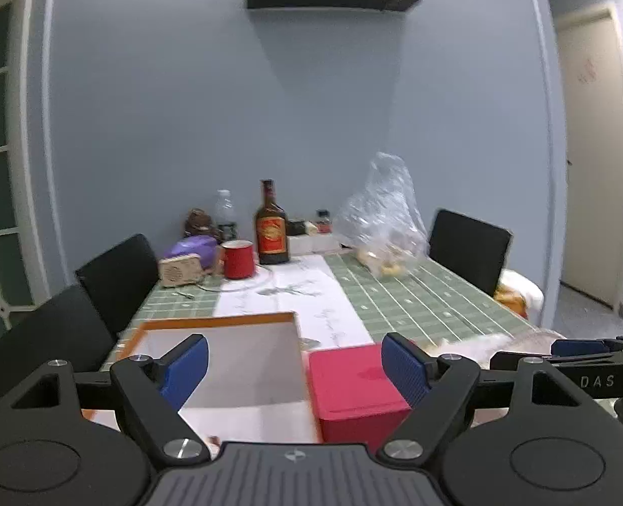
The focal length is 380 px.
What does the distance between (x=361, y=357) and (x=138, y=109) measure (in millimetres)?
1155

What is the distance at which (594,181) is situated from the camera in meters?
2.37

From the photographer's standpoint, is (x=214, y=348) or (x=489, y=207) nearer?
(x=214, y=348)

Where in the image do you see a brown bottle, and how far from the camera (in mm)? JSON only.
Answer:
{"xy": [271, 232], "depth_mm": 1109}

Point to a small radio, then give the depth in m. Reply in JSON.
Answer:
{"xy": [180, 270], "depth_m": 0.967}

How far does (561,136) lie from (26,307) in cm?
260.3

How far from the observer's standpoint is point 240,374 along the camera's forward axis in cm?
50.5

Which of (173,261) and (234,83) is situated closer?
(173,261)

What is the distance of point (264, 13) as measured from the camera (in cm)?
111.8

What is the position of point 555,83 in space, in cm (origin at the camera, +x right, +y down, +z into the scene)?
(117.5, -80.9, 139.5)

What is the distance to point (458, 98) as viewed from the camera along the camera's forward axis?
4.296 feet

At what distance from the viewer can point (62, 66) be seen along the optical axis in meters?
1.03

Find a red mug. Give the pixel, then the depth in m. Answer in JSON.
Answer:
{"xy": [239, 260], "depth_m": 0.991}

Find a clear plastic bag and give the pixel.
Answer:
(386,227)

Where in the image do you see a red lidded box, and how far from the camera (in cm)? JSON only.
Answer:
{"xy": [358, 388], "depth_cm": 31.6}

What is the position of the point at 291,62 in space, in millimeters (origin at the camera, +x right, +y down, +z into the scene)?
(-62, -652, 1177)

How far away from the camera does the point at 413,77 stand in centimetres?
125.9

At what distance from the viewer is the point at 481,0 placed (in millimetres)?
1228

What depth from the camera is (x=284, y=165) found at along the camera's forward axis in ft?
4.12

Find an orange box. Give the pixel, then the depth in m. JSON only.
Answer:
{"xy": [238, 368], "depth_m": 0.504}

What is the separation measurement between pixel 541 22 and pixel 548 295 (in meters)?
1.35

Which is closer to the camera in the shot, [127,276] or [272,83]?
[127,276]

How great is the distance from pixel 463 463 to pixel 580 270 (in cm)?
342.7
